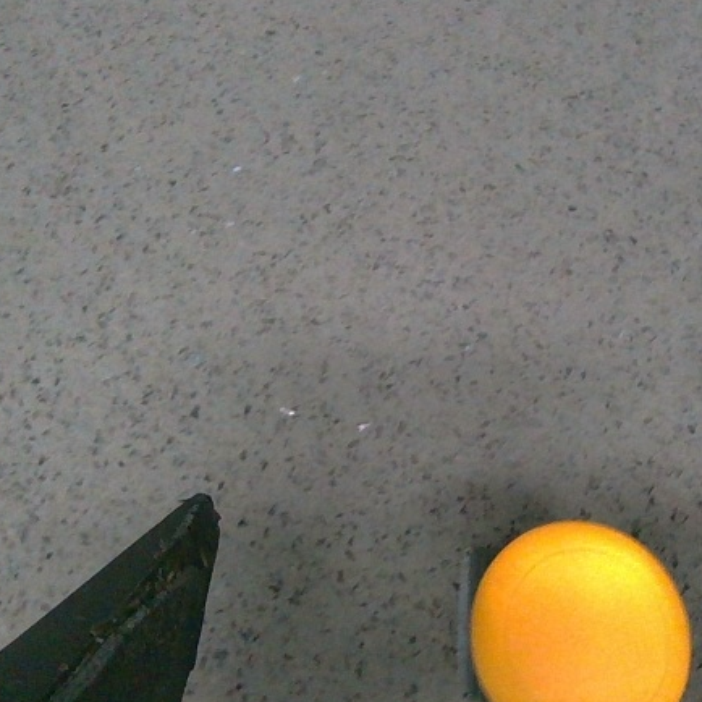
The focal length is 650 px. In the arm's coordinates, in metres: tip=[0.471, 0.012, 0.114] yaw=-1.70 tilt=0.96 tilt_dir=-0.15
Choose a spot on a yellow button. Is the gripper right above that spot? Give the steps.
Yellow button: at (581, 631)
Where the gripper would land: (431, 574)
Gap right in the picture ≈ 0.018 m
Gap up in the picture ≈ -0.018 m
Picture right, in the arm's axes = (cos(yaw), sin(yaw)) = (cos(-1.70), sin(-1.70)) = (-0.129, -0.992)
Picture up, in the arm's axes = (-sin(yaw), cos(yaw)) = (0.992, -0.129)
Move = gap right × picture right + gap up × picture up = 0.018 × (-0.129, -0.992) + (-0.018) × (0.992, -0.129) = (-0.020, -0.016) m
Target = tip + move = (0.471, 0.012) + (-0.020, -0.016) = (0.451, -0.004) m
Distance to move = √((-0.020)² + (-0.016)²) = 0.026 m
Lined up (within 0.02 m)? 0.026 ≥ 0.02, so no
